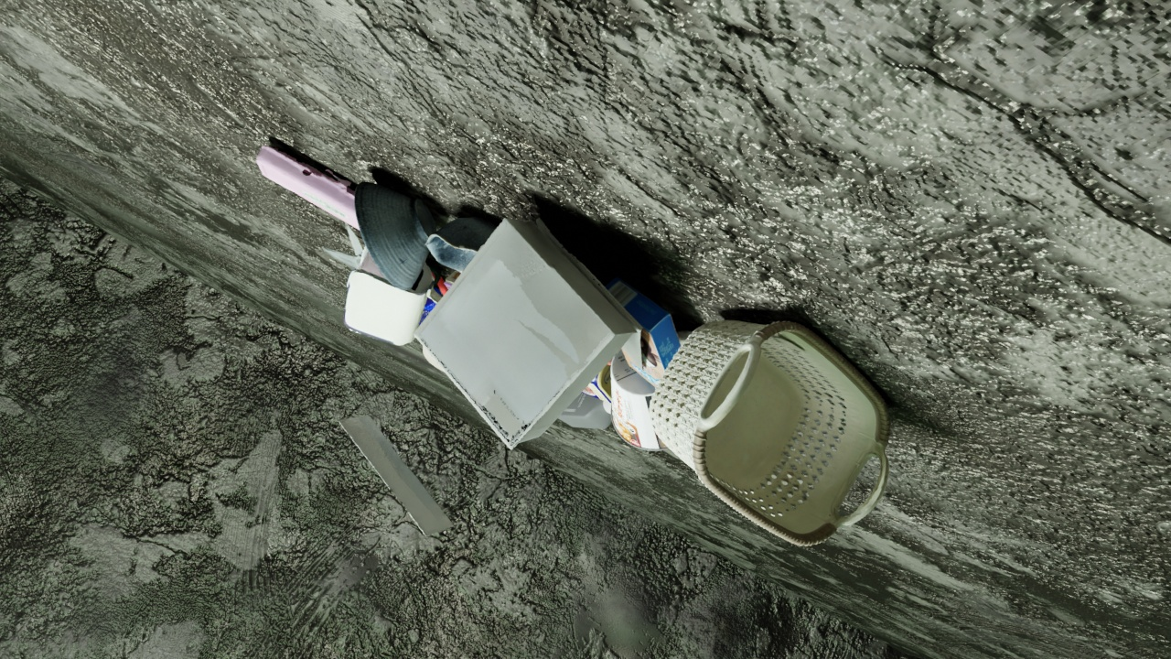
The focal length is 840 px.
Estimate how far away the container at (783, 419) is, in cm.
86.1
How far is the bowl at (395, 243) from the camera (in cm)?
99.8
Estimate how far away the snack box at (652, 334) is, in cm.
95.1
